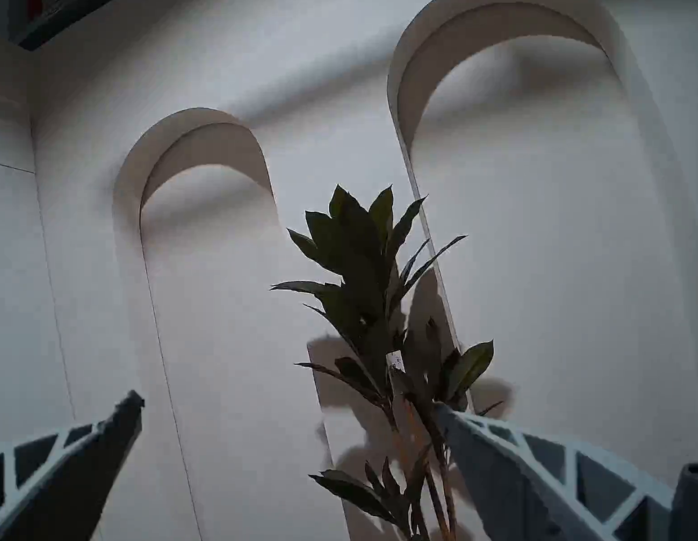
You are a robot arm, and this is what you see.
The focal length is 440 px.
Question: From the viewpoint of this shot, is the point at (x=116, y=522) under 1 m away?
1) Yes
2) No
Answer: 2

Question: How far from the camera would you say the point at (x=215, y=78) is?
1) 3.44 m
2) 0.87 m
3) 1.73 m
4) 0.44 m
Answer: 3

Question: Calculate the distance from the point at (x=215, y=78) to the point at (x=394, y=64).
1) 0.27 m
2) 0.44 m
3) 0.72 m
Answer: 3

